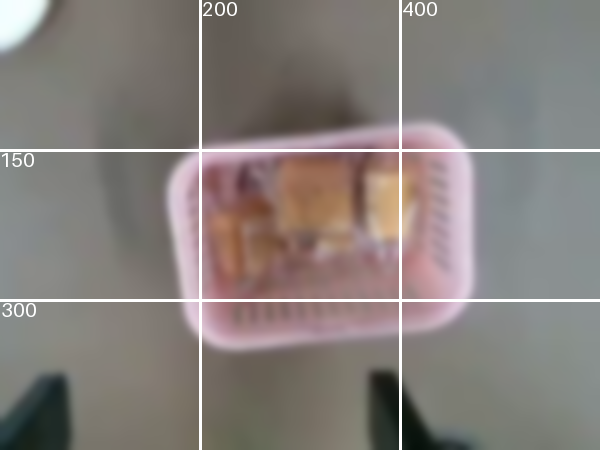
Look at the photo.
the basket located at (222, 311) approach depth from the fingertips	37.2 centimeters
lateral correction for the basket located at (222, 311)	Left
